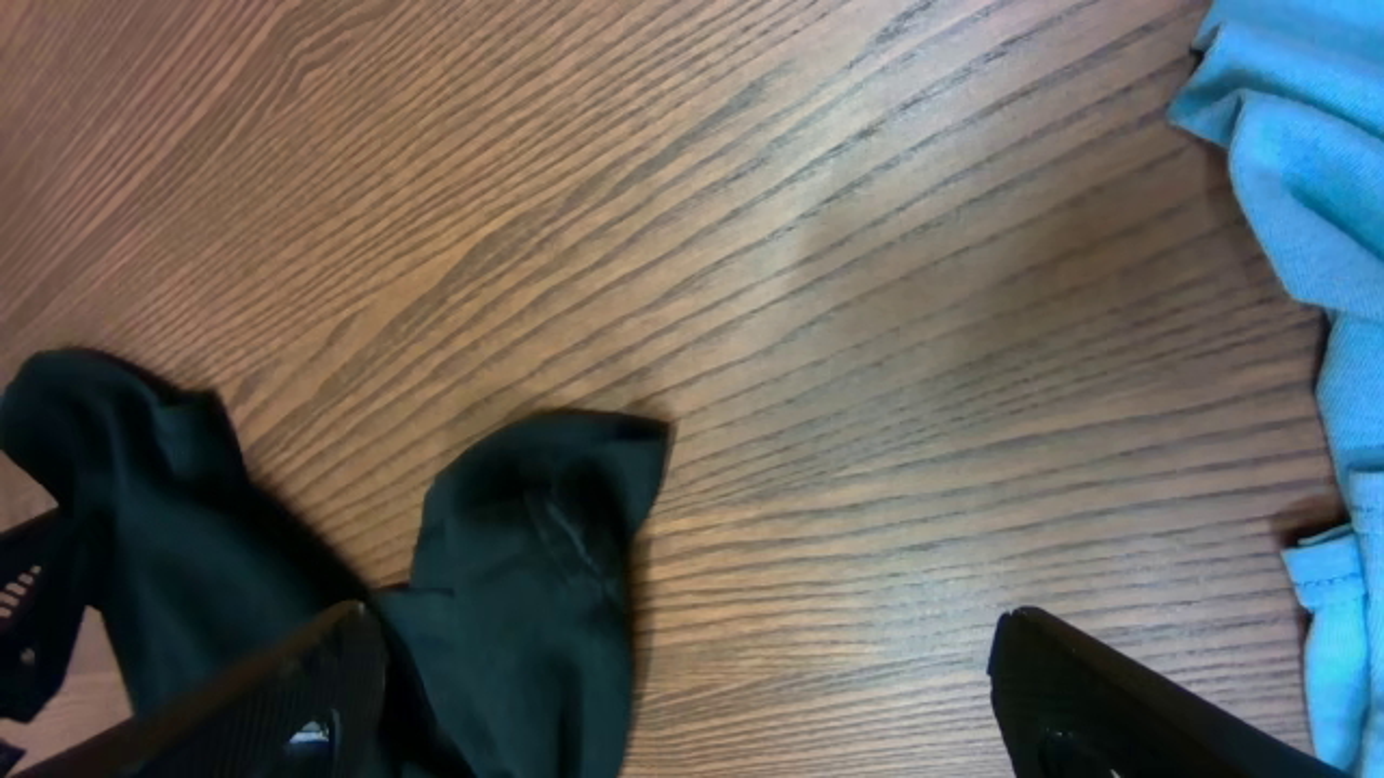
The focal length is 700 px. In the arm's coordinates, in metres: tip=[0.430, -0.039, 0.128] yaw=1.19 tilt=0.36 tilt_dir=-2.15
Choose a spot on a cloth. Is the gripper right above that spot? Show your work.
Cloth: at (1281, 98)
Where the gripper would land: (844, 355)
Offset right in the picture ≈ 0.085 m
Offset up in the picture ≈ 0.072 m
Picture right, in the arm's axes = (cos(yaw), sin(yaw)) = (cos(1.19), sin(1.19)) = (0.372, 0.928)
Picture up, in the arm's axes = (-sin(yaw), cos(yaw)) = (-0.928, 0.372)
Move = offset right * picture right + offset up * picture up = 0.085 * (0.372, 0.928) + 0.072 * (-0.928, 0.372) = (-0.035, 0.106) m
Target = tip + move = (0.430, -0.039) + (-0.035, 0.106) = (0.395, 0.067) m
Length of the move = sqrt((-0.035)^2 + 0.106^2) = 0.112 m
Lined up (within 0.02 m)? 0.112 >= 0.02, so no
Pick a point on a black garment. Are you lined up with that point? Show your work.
Black garment: at (169, 547)
Where the gripper would land: (844, 355)
Offset right in the picture ≈ -0.294 m
Offset up in the picture ≈ -0.117 m
Picture right, in the arm's axes = (cos(yaw), sin(yaw)) = (cos(1.19), sin(1.19)) = (0.372, 0.928)
Picture up, in the arm's axes = (-sin(yaw), cos(yaw)) = (-0.928, 0.372)
Move = offset right * picture right + offset up * picture up = -0.294 * (0.372, 0.928) + (-0.117) * (-0.928, 0.372) = (-0.001, -0.316) m
Target = tip + move = (0.430, -0.039) + (-0.001, -0.316) = (0.429, -0.355) m
Length of the move = sqrt((-0.001)^2 + (-0.316)^2) = 0.316 m
Lined up (within 0.02 m)? 0.316 >= 0.02, so no
